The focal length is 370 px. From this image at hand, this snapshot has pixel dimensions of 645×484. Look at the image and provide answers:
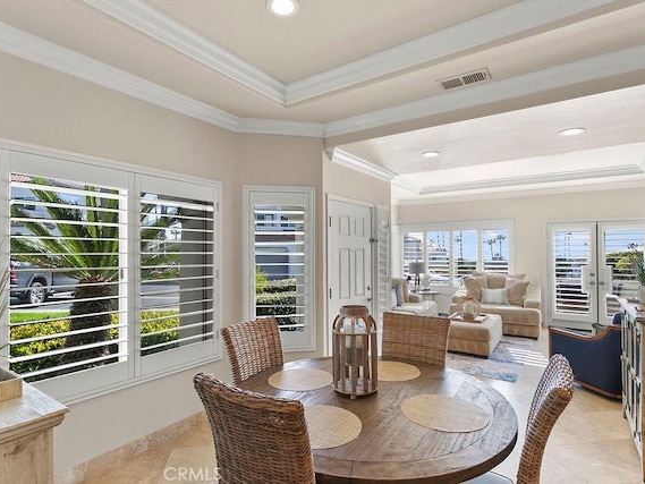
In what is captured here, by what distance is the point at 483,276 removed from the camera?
7.17 metres

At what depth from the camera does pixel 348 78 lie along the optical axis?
2.50 meters

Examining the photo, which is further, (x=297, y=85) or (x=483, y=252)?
(x=483, y=252)

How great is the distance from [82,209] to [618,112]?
3878mm

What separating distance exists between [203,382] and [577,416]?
341 cm

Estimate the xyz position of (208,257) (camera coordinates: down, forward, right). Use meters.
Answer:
(0.13, 3.09, -0.95)

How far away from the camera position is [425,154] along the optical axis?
3.98 m

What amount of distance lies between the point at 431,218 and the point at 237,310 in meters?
5.94

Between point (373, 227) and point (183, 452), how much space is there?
2870 mm

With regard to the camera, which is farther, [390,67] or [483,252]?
[483,252]

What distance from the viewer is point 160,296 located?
274 cm

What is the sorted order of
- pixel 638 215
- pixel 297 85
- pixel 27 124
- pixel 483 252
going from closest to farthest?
pixel 27 124, pixel 297 85, pixel 638 215, pixel 483 252

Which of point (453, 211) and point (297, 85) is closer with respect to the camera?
point (297, 85)

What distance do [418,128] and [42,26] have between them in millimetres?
2500

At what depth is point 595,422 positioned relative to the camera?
3.03m

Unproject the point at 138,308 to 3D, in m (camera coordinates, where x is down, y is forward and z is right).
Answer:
(0.47, 2.61, -1.28)

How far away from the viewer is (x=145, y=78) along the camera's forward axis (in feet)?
8.35

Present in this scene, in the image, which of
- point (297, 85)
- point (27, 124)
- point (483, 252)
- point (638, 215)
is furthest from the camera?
point (483, 252)

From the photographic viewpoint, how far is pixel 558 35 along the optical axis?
202 centimetres

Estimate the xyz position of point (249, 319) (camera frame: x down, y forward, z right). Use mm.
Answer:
(694, 3344, -650)

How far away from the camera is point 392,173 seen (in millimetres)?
4813

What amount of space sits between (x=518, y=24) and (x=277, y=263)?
8.07ft

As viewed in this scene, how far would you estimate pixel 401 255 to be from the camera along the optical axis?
28.2 feet
